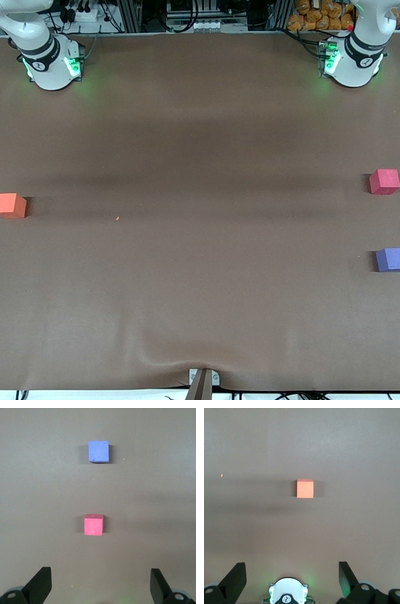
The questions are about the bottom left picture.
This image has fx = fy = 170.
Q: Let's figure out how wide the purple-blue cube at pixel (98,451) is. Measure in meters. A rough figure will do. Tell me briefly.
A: 0.06 m or so.
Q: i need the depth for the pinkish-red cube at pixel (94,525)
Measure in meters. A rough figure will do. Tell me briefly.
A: Looks like 0.56 m.
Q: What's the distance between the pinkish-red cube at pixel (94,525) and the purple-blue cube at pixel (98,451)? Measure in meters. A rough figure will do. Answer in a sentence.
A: That's roughly 0.24 m.
